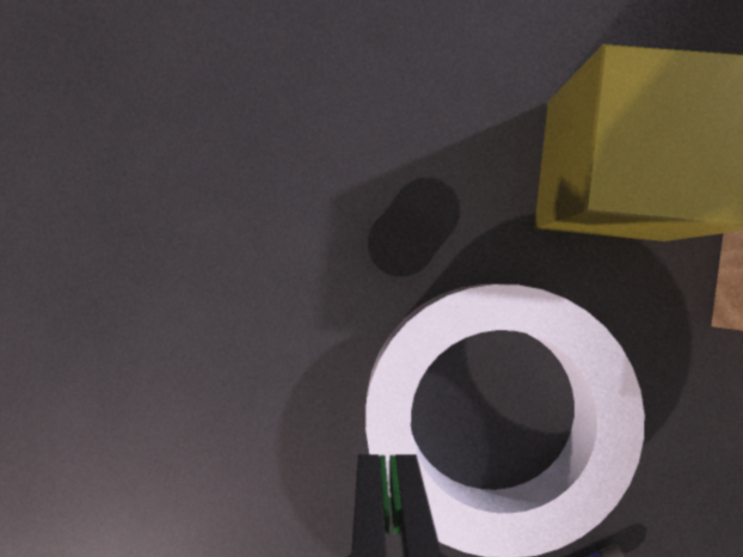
(1) What's the fingertip-to-target distance if the target is the cube at pixel column 657, row 145, in inches? Format: JSON
Solution: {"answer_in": 5.5}
(2) How far is the fingertip position from the cap at pixel column 401, row 243, in inches? Format: JSON
Solution: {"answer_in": 4.1}
(3) Should you shift left or right to be lined up with the roll of tape at pixel column 584, row 455? Format: JSON
Solution: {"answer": "right"}
(4) What's the sideways correction so the jaws line up with the point at column 732, row 513, in inches? Format: JSON Count right as positive.
Solution: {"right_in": 6.3}
(5) What is the vertical displacement of the point at column 732, row 513 from the gripper axis in the gripper's frame, in inches? Format: JSON Count down as positive.
Solution: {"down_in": 3.0}
(6) Give the along-axis distance from the fingertip plane to the point at column 732, row 513. In inches, please. Format: JSON
Solution: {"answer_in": 2.1}
(7) What's the depth to the roll of tape at pixel column 584, row 455, in inches? Format: JSON
Solution: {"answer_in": 8.4}
